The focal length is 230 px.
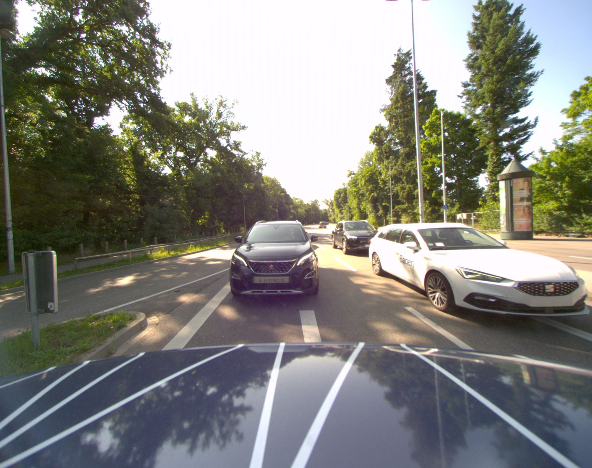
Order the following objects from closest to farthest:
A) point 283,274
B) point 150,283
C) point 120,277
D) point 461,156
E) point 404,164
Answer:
point 283,274
point 150,283
point 120,277
point 461,156
point 404,164

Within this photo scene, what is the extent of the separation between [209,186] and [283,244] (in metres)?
26.2

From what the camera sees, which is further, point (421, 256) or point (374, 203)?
point (374, 203)

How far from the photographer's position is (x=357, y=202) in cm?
6846

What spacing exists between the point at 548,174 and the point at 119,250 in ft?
99.9

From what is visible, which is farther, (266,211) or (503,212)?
(266,211)

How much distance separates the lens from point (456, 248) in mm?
5525

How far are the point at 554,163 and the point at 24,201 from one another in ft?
118

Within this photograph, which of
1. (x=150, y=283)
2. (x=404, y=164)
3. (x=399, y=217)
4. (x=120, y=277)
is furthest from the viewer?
(x=399, y=217)

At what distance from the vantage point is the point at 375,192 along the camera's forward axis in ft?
155

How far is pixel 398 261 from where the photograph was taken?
530cm

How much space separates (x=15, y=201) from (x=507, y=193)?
93.9 feet

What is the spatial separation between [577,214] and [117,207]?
112 ft

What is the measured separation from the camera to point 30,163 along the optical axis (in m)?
11.5

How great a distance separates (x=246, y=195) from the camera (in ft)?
123

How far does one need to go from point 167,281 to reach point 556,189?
24.7m

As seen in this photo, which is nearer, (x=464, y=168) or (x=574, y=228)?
(x=574, y=228)

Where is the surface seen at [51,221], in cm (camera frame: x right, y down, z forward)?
(-1399, -69, 1254)

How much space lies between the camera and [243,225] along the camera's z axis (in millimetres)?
49926

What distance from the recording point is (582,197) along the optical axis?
54.1 feet

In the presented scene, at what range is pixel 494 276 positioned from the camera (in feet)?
11.5

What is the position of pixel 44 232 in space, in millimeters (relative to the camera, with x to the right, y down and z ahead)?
(-13636, -86, 11902)

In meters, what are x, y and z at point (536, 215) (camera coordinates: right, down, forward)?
(17.96, -1.44, 18.64)
